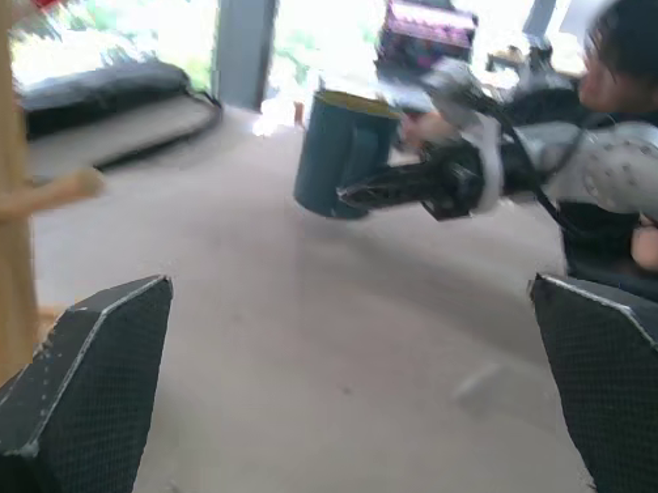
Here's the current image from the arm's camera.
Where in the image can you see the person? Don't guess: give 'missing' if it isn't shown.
(639,60)

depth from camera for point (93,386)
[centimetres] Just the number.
6.5

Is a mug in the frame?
yes

